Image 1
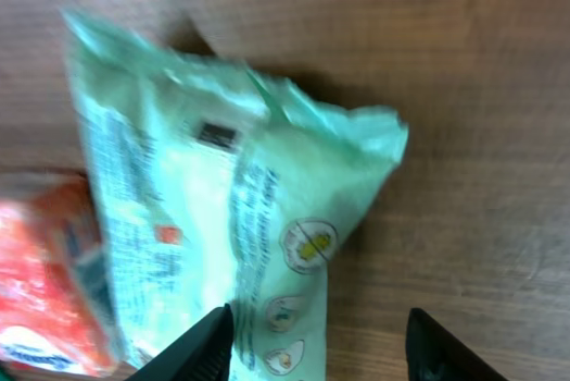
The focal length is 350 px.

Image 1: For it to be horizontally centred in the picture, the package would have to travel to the right.
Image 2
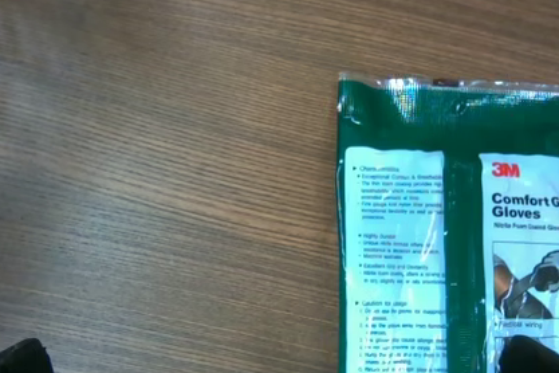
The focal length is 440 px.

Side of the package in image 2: right.
